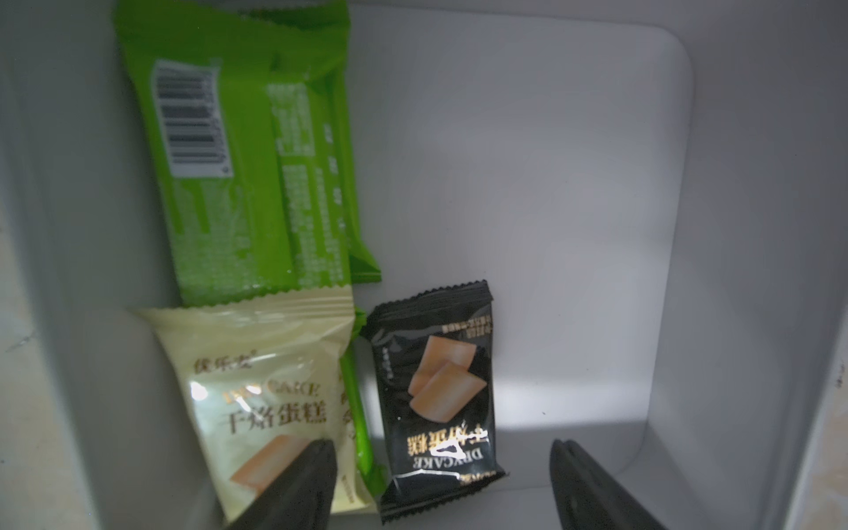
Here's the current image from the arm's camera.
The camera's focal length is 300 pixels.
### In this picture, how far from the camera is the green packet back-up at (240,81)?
Its depth is about 0.07 metres.

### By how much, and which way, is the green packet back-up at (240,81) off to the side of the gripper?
From here, 0.05 metres to the left.

